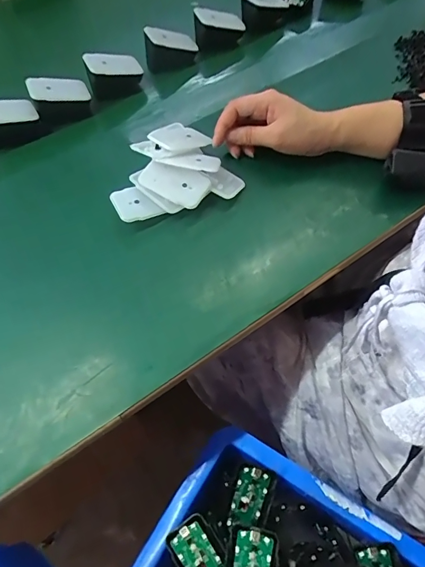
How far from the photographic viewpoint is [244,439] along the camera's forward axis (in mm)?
420

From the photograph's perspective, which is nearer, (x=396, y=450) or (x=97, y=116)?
(x=396, y=450)

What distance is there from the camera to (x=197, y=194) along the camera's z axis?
39.2 centimetres

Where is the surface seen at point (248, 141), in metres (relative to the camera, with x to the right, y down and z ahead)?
(0.038, -0.152, 0.417)

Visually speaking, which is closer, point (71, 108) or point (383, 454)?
point (383, 454)

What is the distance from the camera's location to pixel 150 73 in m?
0.50

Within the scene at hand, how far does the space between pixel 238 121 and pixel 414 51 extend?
285 mm

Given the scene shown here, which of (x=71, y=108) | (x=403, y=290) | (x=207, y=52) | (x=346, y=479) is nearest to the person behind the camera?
(x=403, y=290)

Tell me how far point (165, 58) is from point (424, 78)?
32.8 centimetres

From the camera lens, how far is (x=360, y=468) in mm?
407

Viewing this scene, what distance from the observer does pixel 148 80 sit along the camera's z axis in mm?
494

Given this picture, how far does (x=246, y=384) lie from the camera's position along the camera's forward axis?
1.629 ft

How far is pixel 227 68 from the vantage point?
515mm

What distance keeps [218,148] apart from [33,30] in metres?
0.39

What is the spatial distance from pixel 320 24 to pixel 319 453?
0.59 m

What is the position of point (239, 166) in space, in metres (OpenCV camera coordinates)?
(0.029, -0.129, 0.428)

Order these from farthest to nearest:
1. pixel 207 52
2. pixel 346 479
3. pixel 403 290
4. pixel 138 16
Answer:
pixel 138 16, pixel 207 52, pixel 346 479, pixel 403 290

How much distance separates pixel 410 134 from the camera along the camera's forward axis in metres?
0.39

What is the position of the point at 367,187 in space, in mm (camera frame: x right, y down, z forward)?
(166, -103, 417)

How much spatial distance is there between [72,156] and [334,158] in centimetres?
29.3

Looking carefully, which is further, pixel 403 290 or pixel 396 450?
pixel 396 450

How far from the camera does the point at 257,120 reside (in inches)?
16.28

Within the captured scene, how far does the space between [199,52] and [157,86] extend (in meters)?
0.08
